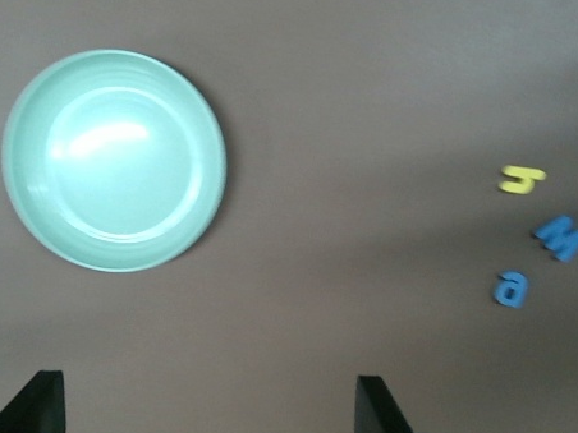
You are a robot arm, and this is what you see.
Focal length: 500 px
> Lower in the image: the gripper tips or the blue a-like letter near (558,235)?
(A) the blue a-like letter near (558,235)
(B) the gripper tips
B
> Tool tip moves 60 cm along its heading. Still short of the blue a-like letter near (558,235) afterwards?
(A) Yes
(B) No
B
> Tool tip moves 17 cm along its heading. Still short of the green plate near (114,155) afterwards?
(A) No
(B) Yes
B
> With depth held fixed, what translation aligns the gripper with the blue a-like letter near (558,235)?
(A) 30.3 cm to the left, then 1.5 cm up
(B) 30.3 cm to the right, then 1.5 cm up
B
